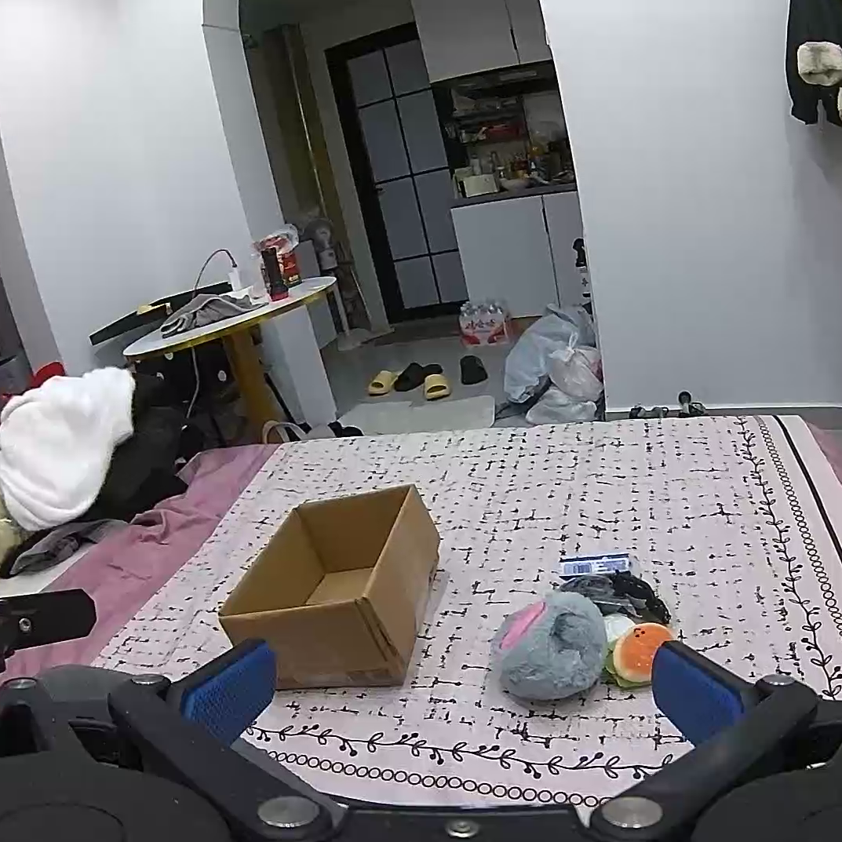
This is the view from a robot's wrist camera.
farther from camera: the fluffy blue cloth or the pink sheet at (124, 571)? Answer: The pink sheet
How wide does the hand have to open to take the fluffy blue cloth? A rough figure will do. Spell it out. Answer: Nine centimetres
